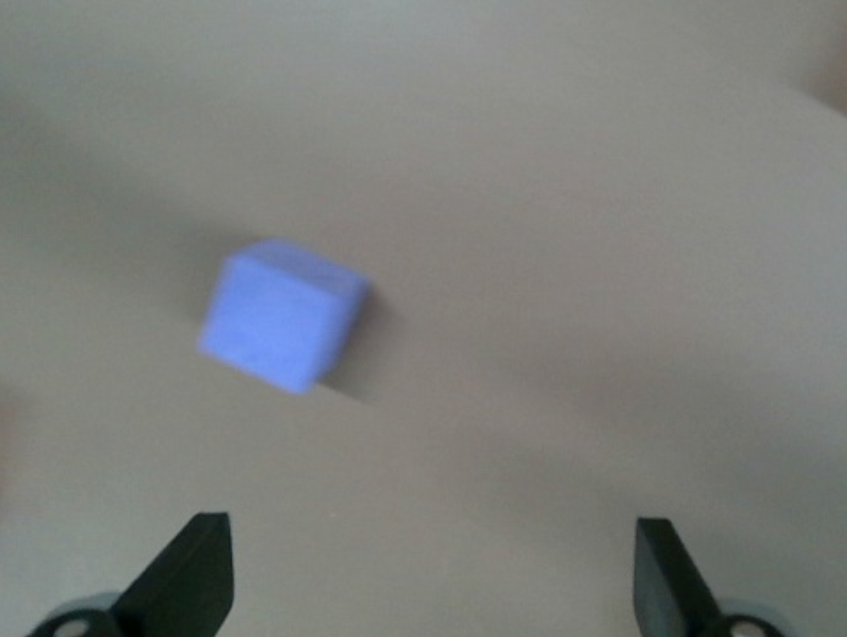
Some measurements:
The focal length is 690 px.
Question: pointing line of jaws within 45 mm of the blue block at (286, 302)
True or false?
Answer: false

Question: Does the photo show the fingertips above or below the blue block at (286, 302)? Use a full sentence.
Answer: In the photo, the fingertips are below the blue block at (286, 302).

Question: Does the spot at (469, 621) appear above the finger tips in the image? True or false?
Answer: False.

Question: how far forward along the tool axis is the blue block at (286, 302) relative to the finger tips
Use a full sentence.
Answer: Projected onto the approach axis, the distance from the fingertips to the blue block at (286, 302) comes to 20.8 cm.

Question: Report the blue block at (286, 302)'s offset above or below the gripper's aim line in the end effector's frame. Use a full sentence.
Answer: In the tool frame, the vertical correction needed to align with the blue block at (286, 302) is 2.6 cm up.

